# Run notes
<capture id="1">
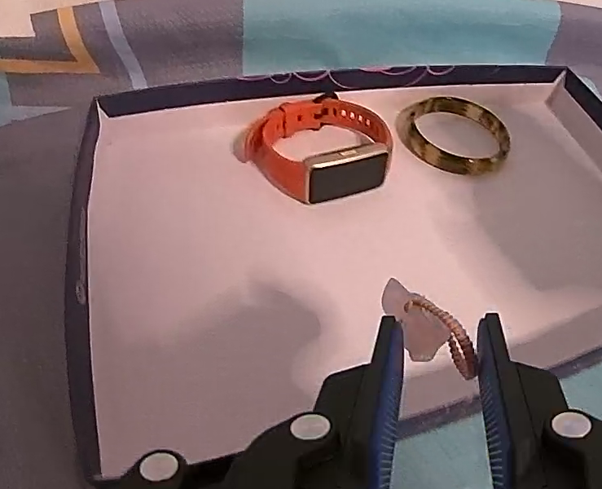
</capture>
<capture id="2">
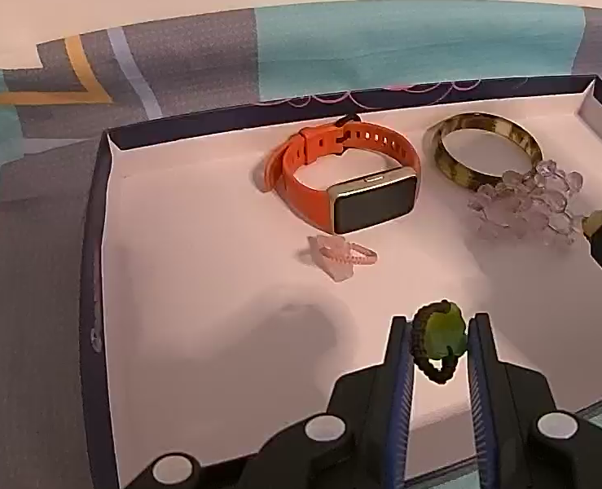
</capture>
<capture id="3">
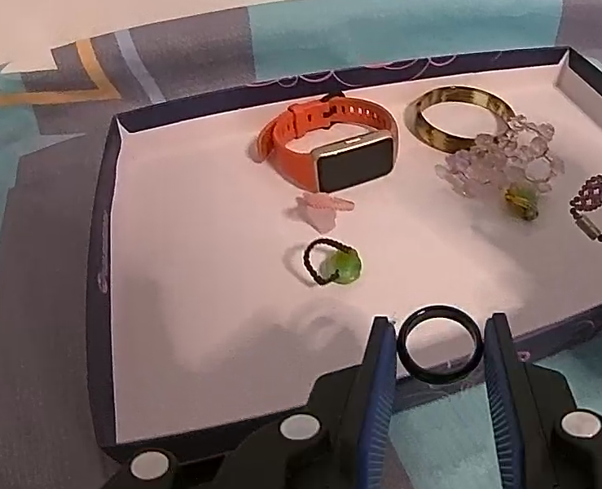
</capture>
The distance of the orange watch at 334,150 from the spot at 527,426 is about 7 inches.
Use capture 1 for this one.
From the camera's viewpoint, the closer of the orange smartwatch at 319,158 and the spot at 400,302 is the spot at 400,302.
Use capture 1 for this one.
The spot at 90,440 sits 6 inches from the camera.
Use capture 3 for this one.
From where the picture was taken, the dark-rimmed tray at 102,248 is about 8 inches away.
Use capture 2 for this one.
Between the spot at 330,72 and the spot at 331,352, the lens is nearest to the spot at 331,352.
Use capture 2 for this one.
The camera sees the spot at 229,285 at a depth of 8 inches.
